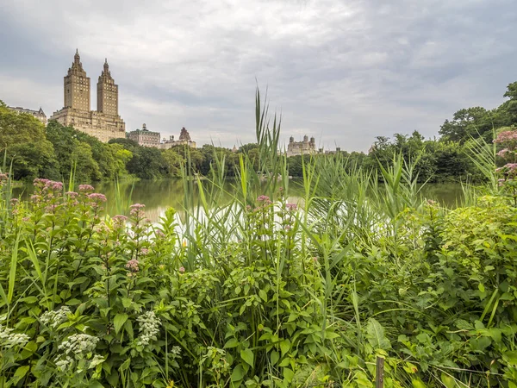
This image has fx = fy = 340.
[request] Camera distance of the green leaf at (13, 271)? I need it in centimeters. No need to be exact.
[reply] 137cm
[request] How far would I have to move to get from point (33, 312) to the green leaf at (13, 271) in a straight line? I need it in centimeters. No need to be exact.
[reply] 19cm
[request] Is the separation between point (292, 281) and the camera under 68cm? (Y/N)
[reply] N
